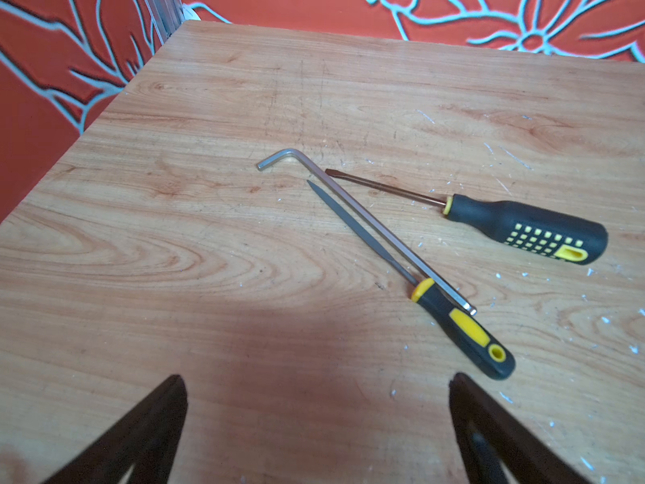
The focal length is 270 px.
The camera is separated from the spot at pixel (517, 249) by 20 centimeters.
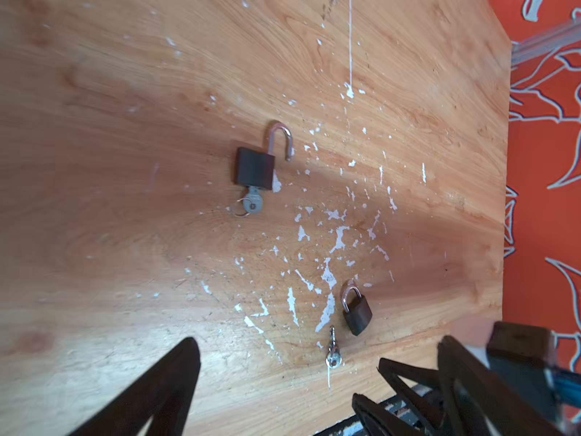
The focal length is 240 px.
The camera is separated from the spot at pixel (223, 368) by 21 centimeters.
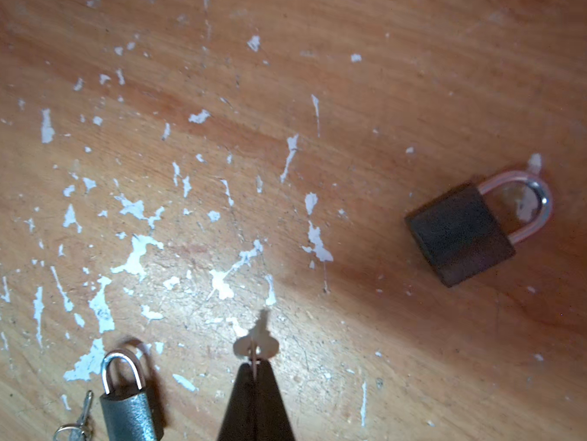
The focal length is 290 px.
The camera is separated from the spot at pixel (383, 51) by 14 centimeters.
